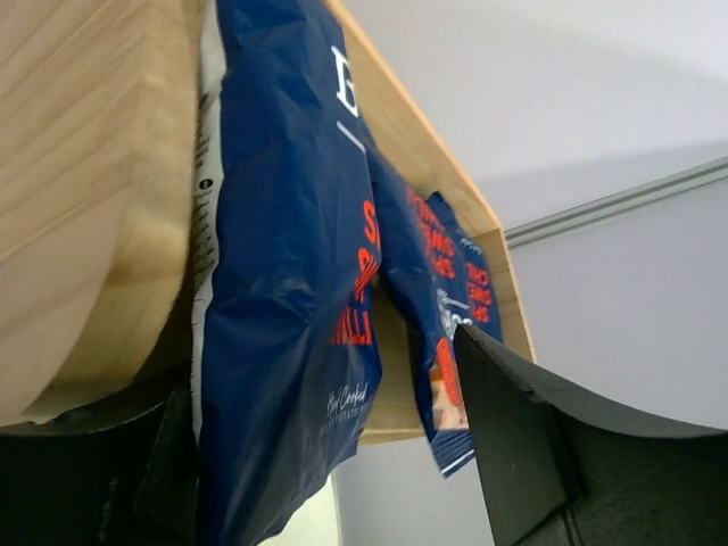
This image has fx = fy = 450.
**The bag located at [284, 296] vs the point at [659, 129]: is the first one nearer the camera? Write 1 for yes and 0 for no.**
1

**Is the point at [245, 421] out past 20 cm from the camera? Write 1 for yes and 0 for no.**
0

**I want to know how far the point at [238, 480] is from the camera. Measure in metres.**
0.083 m

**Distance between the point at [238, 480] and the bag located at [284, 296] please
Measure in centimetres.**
3.6 cm

